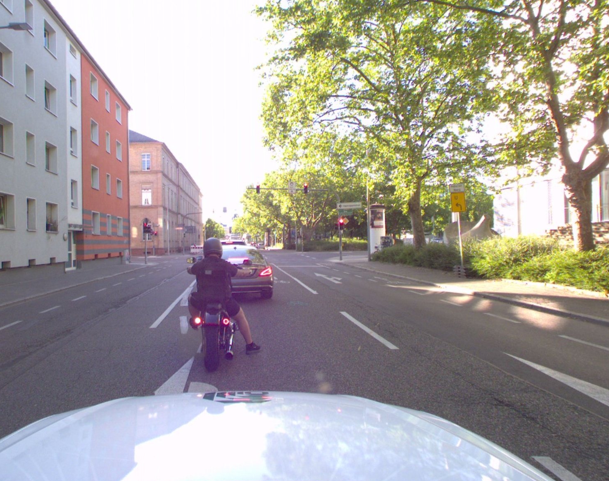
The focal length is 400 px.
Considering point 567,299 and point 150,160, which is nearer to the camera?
point 567,299

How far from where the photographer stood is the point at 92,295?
11.2 metres

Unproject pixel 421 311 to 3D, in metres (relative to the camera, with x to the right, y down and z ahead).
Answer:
(2.38, 1.50, 9.18)

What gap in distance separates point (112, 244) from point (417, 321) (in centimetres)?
2307

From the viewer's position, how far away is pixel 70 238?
19.9m

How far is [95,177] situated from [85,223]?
12.2 feet

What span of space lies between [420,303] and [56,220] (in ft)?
53.1

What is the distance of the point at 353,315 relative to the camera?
8.46 metres

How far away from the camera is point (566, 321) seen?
8589mm

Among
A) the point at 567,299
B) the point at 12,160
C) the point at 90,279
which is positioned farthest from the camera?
the point at 90,279

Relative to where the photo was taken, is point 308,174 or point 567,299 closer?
point 567,299

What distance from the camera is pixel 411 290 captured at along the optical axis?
12827mm

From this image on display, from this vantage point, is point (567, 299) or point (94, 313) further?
point (567, 299)

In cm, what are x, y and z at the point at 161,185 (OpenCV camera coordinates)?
(-1748, -663, 4613)

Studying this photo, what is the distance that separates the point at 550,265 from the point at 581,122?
4.50 meters

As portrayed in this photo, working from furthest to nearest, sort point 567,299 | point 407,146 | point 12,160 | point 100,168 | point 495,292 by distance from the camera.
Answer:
point 100,168, point 407,146, point 12,160, point 495,292, point 567,299

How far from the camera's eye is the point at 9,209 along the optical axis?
44.3 feet

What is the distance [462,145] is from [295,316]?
17.5 m

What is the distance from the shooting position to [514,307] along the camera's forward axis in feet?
33.3

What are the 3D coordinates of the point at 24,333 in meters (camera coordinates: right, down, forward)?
(-5.01, 1.65, 6.37)

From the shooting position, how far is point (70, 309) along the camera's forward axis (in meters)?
8.98

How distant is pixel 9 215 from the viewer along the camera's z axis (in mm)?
13494

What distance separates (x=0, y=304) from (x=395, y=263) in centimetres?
1933
